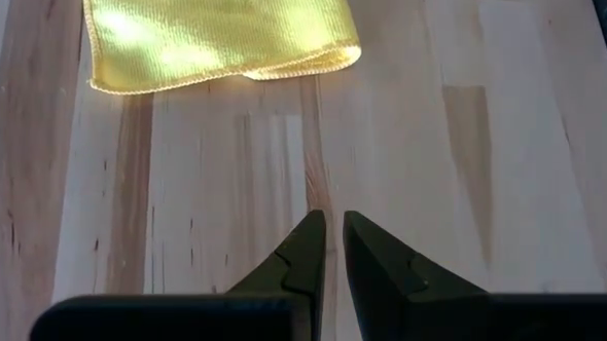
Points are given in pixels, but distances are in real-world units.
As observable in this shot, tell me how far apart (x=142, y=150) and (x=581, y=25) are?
31.5 centimetres

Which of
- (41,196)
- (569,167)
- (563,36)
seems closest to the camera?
(41,196)

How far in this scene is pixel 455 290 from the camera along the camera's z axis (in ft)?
0.192

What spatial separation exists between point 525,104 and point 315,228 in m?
0.204

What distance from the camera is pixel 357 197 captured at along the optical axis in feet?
0.637

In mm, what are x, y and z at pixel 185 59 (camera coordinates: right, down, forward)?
(-69, -66, 196)

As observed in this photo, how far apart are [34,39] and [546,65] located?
33.2 centimetres

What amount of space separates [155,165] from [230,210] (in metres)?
0.049

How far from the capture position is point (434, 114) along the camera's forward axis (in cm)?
21.1

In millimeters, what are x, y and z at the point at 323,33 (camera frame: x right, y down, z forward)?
(12, -80, 194)

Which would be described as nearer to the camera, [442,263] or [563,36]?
[442,263]

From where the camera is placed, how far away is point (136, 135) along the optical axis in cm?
19.1

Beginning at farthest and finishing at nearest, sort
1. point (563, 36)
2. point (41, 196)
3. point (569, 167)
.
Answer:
point (563, 36)
point (569, 167)
point (41, 196)

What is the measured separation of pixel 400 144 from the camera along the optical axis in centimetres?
20.5

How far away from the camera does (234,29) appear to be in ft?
0.657

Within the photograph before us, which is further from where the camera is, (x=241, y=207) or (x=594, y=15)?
(x=594, y=15)

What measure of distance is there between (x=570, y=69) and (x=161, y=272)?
29.6 cm

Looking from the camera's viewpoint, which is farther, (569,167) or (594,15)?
(594,15)

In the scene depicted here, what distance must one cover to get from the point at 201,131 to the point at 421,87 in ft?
0.463

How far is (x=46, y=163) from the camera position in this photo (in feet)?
0.599

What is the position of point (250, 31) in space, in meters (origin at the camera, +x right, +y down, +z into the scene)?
(-0.032, -0.084, 0.200)

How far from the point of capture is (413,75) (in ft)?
0.710

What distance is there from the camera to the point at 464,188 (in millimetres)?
201
